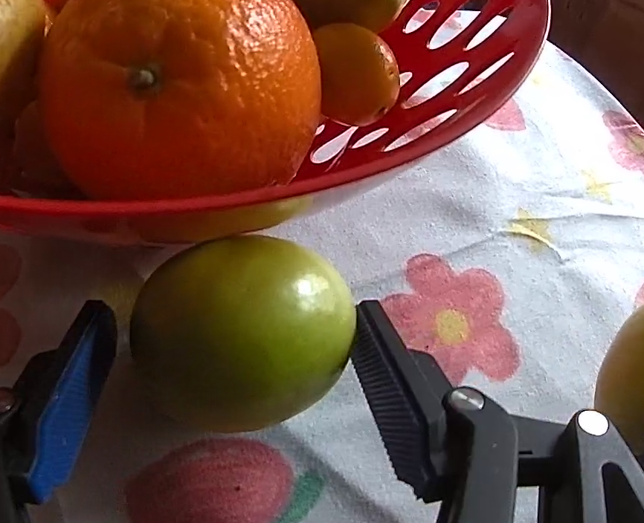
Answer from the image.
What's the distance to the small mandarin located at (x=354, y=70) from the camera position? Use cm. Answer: 13.1 centimeters
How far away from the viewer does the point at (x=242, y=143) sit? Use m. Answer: 0.083 meters
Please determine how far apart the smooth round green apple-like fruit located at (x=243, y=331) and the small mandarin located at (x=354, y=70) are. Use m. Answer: 0.086 meters
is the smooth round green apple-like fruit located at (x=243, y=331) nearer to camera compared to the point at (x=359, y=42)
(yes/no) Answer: yes
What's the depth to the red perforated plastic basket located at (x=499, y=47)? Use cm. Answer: 11.1 centimeters
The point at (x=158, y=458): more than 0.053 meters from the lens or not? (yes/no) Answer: yes
